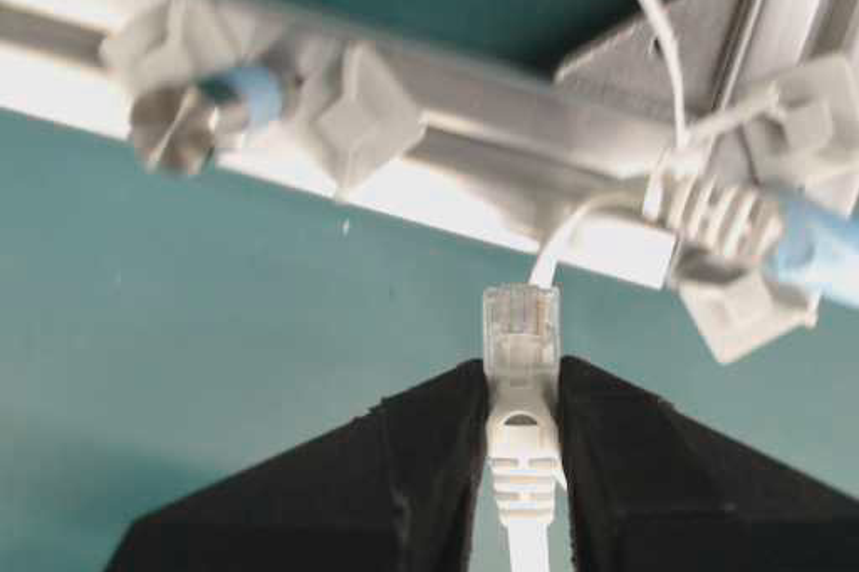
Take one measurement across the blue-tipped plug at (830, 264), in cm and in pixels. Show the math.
Real span ≈ 1.3 cm
Endpoints: (817, 296), (851, 216)
Span in pixels = sqrt((851 - 817)^2 + (296 - 216)^2) = 87 px
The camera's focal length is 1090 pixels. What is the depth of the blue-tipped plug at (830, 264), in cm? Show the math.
Distance from the camera = focal length * real span / span in pixels = 1090 * 1.3 / 87 = 16.3 cm
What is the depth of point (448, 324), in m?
0.239
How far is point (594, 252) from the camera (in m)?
0.200
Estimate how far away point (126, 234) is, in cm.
23.4
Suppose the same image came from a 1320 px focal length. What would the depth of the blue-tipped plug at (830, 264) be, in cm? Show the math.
Distance from the camera = focal length * real span / span in pixels = 1320 * 1.3 / 87 = 19.7 cm
